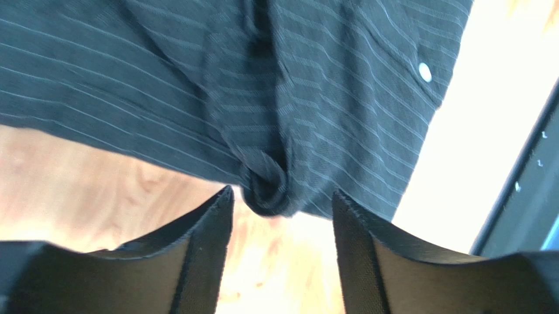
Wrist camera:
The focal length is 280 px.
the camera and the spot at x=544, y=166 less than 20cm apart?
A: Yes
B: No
B: No

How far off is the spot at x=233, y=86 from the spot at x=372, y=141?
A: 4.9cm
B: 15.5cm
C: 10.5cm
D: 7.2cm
C: 10.5cm

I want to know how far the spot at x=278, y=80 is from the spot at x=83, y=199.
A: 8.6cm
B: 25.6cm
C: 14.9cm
C: 14.9cm

